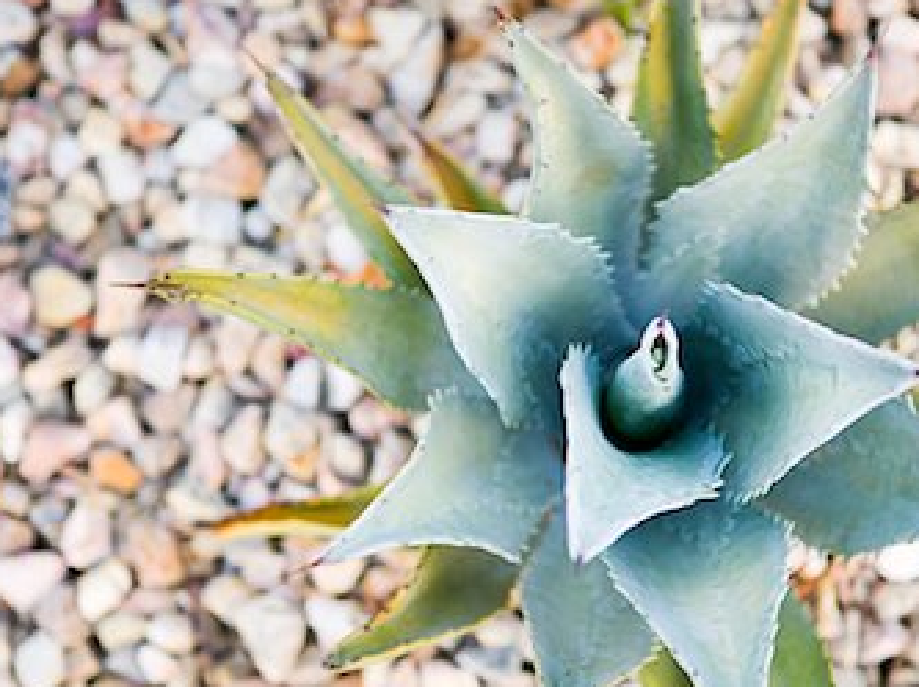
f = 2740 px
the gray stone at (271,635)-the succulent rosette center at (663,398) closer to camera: The succulent rosette center
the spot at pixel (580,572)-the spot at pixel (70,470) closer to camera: The spot at pixel (580,572)
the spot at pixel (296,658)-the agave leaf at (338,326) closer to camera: The agave leaf at (338,326)
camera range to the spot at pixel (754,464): 856mm
